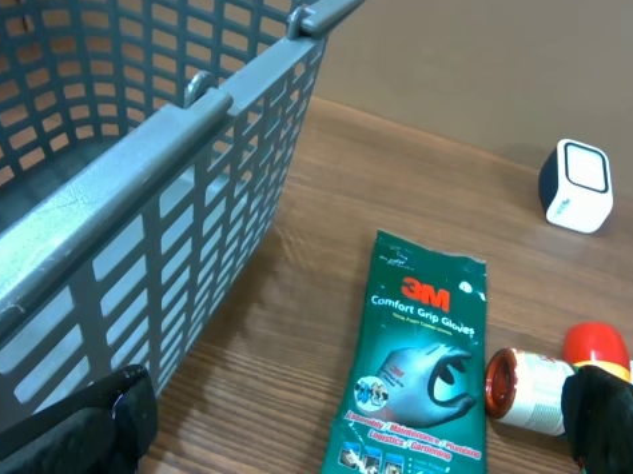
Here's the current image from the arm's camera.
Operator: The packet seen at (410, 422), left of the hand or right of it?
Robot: It's right for the packet seen at (410, 422).
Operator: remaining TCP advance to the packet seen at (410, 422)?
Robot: Estimated 18.2 cm.
